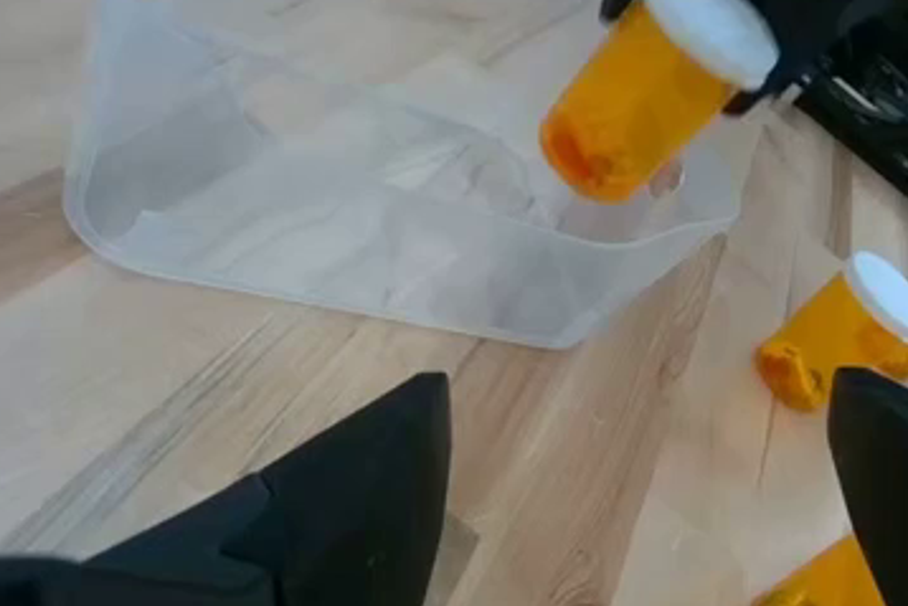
How far do the fingertips need to slide left or right to match up with the basket located at (300,181) (inches)? Round it.
Answer: 3 inches to the left
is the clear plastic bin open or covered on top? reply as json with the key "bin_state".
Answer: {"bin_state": "open"}
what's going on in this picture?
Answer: a black gripper holds an orange bottle with a white cap over a clear plastic bin on a wooden surface, with more orange bottles off to the right and another pair of dark gripper fingers up close.
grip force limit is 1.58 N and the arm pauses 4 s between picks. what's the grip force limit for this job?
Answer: the grip force limit is 1.58 N.
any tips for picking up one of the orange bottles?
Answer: grip it gently around the middle of its body so it doesn't slip or get squashed.
